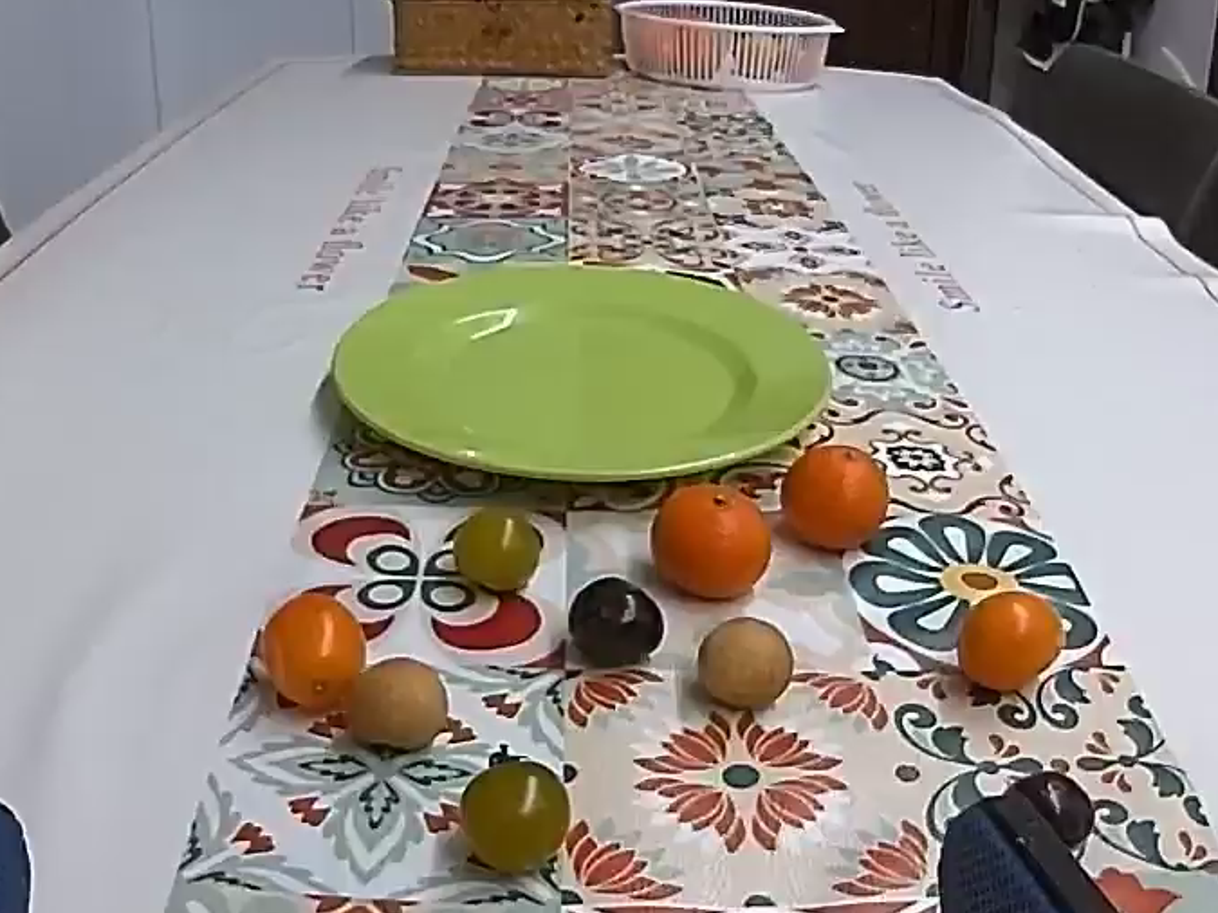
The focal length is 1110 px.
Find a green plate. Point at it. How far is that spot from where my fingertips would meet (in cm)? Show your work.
Where the fingertips would meet: pixel (481, 775), depth: about 13.1 cm
Green plate: pixel (542, 372), depth: about 51.7 cm
Forward = object depth - fingertip depth = 51.7 - 13.1 = 38.6 cm
Right of the fingertips: about 2.8 cm
Down from the fingertips: about -8.8 cm
Total distance = sqrt(forward^2 + right^2 + down^2) = sqrt(38.6^2 + 2.8^2 + (-8.8)^2) = 39.7 cm
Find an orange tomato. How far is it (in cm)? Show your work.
Position in the image: (711, 542)
Edges: (655, 513), (764, 568)
Size in the image = sqrt((764 - 655)^2 + (568 - 513)^2) = 122 px
Physical size: about 4.1 cm
Depth = focal length * physical size / size in the image = 1110 * 4.1 / 122 = 37.3 cm
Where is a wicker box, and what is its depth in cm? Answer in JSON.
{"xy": [452, 29], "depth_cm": 122.0}
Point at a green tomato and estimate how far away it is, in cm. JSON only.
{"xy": [500, 551], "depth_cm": 36.9}
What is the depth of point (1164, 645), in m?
0.339
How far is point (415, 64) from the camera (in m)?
1.242
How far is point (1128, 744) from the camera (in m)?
0.300
